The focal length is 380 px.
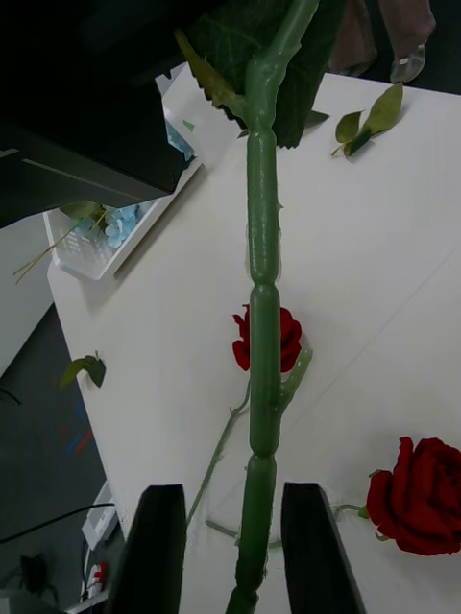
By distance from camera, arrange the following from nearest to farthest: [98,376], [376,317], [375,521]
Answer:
[375,521], [376,317], [98,376]

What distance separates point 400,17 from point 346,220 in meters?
1.29

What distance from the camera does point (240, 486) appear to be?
1.467ft

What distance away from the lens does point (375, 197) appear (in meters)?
0.47

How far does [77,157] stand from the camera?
0.291ft

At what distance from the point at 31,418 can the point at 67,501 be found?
2.418 ft

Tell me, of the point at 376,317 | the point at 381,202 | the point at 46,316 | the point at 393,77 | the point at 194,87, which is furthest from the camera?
the point at 46,316

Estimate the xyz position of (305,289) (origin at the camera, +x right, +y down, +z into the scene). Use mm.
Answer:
(104, -25, 490)

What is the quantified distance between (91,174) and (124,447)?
583mm

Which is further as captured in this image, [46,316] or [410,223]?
[46,316]

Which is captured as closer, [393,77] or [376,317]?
[376,317]

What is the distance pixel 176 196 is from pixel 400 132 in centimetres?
43.7

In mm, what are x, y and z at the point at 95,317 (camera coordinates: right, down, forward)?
(-280, 19, 812)

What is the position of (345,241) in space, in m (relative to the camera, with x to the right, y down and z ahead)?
(0.151, -0.085, 0.477)

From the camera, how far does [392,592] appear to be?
0.32 meters

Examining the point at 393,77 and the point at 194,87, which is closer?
the point at 194,87

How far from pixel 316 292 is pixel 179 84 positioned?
77.4 cm

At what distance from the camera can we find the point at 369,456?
0.37m

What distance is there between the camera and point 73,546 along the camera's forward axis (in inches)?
66.77

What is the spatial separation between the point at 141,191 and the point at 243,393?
1.328 feet

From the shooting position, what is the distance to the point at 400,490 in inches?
11.47

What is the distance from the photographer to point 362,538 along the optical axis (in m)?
0.35

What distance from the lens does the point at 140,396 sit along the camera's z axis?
624 millimetres
